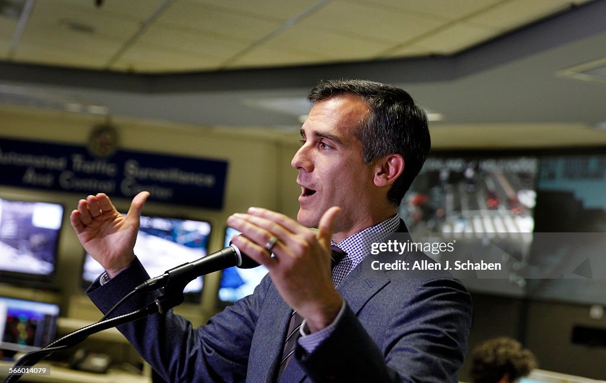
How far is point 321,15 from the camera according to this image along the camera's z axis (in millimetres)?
3148

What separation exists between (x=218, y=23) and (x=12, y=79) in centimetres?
222

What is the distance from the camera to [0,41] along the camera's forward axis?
4.34 m

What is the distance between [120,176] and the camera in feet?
20.8

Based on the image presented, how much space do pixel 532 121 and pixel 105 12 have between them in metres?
2.83

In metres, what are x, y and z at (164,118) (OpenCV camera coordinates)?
(-1.19, -0.63, 5.79)

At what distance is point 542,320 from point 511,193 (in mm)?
1104

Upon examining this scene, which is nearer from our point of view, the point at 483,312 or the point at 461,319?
the point at 461,319

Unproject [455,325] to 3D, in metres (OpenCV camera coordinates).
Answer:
(0.25, 0.22, 1.09)

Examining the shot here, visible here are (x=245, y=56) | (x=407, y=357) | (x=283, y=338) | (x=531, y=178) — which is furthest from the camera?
(x=531, y=178)

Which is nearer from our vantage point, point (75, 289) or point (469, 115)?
point (469, 115)

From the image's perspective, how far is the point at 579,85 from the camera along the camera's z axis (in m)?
3.54

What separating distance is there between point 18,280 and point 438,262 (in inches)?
208

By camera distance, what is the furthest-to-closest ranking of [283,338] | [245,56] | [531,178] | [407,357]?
1. [531,178]
2. [245,56]
3. [283,338]
4. [407,357]

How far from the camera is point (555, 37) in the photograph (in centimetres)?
292

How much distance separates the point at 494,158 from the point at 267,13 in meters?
3.44

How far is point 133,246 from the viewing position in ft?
4.29

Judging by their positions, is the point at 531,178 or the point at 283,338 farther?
the point at 531,178

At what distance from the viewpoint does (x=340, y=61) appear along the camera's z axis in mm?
4047

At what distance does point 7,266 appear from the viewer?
578cm

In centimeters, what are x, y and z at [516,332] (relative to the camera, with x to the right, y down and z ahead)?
(184, 121, 579)

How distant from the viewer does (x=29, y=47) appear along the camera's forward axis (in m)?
4.41

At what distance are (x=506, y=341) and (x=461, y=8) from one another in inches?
62.3
